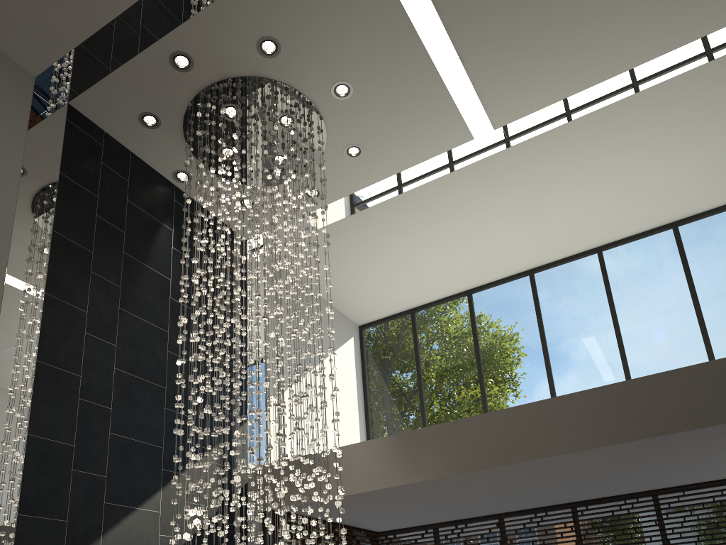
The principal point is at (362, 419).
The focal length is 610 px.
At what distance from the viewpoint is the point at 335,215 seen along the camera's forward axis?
6.81 metres

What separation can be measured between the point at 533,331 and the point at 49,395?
5.73 metres

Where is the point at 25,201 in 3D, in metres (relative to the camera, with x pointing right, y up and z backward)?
(-2.55, 1.64, -4.61)

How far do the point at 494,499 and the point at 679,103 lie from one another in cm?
415

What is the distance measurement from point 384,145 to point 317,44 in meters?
1.24

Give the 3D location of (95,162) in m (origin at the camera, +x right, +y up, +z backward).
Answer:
(-2.33, 2.24, -5.32)

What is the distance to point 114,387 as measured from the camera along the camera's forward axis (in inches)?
195

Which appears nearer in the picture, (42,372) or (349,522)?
(42,372)

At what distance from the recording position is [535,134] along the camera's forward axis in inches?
231

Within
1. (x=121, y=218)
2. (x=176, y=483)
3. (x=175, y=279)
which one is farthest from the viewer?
(x=175, y=279)

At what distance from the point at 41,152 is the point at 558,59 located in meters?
4.28

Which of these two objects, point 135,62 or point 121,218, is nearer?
point 135,62

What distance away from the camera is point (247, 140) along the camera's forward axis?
18.7ft

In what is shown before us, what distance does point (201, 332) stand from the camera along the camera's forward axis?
15.1ft

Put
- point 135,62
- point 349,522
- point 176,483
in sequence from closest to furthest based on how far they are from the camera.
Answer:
point 176,483, point 135,62, point 349,522

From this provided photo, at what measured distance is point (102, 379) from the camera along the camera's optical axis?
4871 millimetres

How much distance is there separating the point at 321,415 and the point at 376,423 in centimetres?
409

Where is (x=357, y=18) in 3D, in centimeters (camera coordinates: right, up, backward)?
(-4, 305, -465)

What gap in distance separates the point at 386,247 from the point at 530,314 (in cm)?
210

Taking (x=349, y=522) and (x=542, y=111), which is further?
(x=349, y=522)

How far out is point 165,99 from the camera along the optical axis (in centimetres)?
523

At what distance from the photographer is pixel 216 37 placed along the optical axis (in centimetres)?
472

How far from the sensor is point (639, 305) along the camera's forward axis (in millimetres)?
7290
